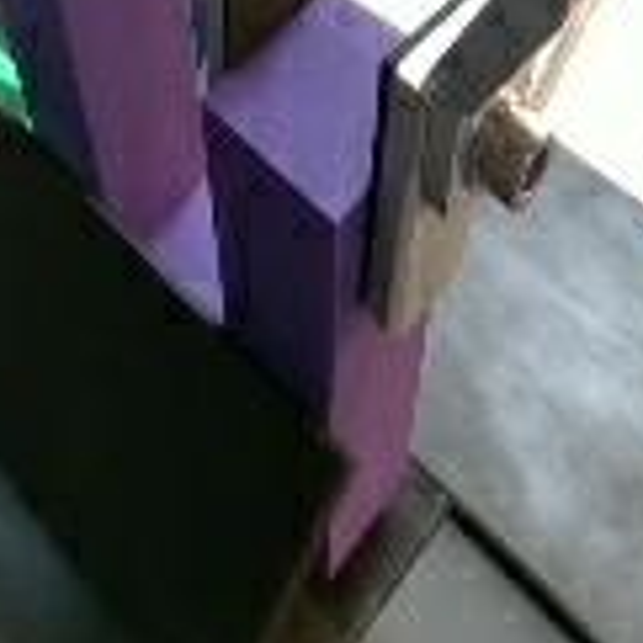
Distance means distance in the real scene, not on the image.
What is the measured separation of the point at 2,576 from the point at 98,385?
0.113 feet

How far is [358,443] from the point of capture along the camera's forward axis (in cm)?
17.0

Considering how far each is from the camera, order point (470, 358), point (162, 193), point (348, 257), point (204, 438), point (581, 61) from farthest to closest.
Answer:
point (581, 61)
point (470, 358)
point (162, 193)
point (204, 438)
point (348, 257)

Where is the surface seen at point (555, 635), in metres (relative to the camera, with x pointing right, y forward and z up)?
(0.096, 0.342, -0.097)

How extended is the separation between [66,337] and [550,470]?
0.265 m

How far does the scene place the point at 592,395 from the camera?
404mm

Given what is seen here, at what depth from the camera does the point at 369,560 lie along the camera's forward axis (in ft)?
0.691

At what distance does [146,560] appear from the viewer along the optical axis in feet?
0.528

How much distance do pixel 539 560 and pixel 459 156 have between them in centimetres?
27.3

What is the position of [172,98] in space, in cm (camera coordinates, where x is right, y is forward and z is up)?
(-3.5, 19.3, 3.9)

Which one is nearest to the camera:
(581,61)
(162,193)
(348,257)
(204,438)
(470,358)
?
(348,257)

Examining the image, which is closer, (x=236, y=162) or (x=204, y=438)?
(x=236, y=162)

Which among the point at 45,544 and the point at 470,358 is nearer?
the point at 45,544

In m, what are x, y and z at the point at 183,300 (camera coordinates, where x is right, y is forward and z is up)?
(-0.027, 0.162, 0.003)

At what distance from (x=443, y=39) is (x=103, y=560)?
0.102 meters

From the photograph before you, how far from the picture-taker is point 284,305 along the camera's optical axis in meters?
0.144

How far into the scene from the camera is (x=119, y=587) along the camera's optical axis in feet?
0.536

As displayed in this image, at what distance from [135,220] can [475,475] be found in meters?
0.226

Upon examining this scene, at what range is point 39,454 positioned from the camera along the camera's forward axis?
6.88 inches

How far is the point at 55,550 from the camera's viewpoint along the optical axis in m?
0.168

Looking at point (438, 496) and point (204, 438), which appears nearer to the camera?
point (204, 438)

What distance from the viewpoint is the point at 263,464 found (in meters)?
0.152

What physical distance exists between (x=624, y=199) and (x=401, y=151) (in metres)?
0.394
